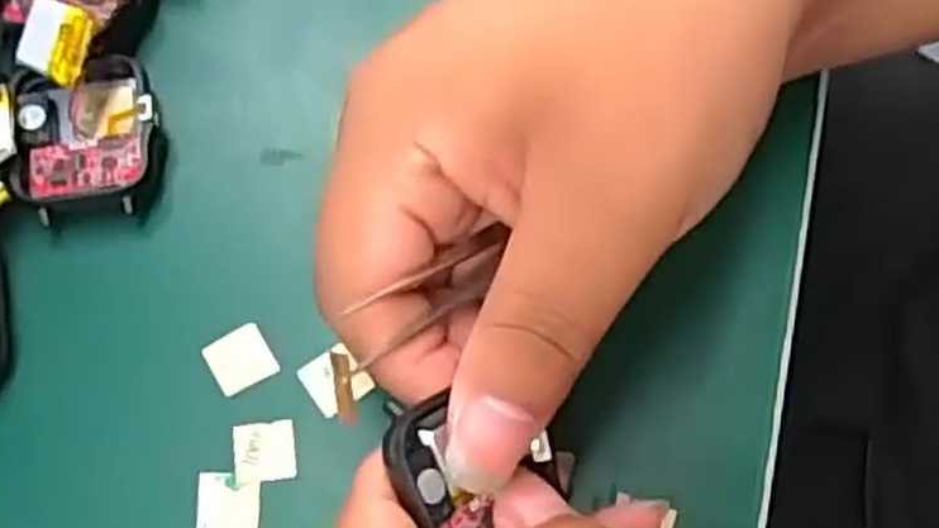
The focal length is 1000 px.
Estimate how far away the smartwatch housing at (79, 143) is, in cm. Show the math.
Endpoints: (126, 61), (126, 216)
Actual size ≈ 4.2 cm
Size in the image = 216 - 61 = 155 px
Depth = focal length × actual size / size in the image = 1000 × 4.2 / 155 = 27.1 cm
